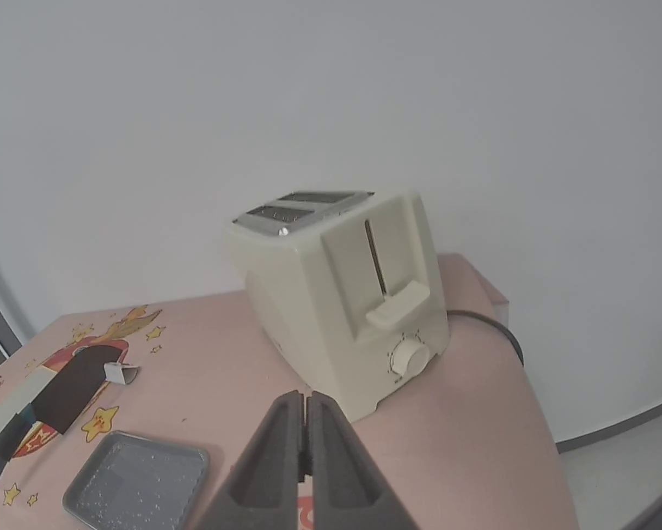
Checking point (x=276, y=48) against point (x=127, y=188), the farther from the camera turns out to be point (x=127, y=188).
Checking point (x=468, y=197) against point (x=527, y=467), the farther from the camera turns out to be point (x=468, y=197).
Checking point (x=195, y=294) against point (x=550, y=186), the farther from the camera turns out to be point (x=195, y=294).
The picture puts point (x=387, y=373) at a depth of 0.213 meters.
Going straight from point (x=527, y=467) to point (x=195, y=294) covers 0.556 meters.
